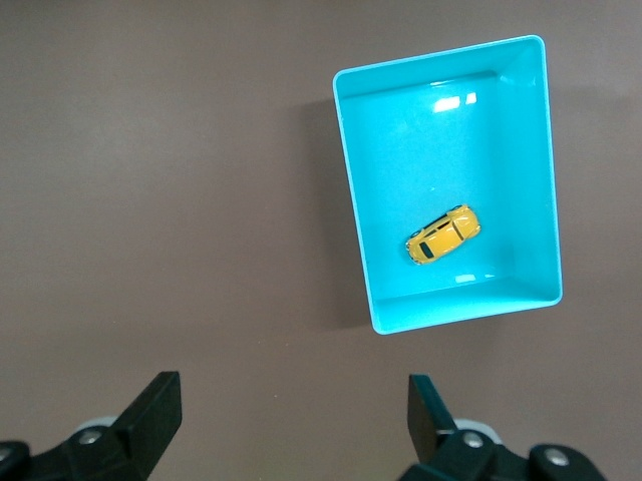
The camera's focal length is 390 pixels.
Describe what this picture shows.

A yellow toy car lies in a bright blue rectangular bin on a brownish-grey surface, with two black gripper fingers visible at the bottom edge.

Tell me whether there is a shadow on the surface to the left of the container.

Yes, there is.

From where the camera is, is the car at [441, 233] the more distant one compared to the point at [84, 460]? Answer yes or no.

yes

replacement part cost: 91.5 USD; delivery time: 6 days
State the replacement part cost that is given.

91.5 USD

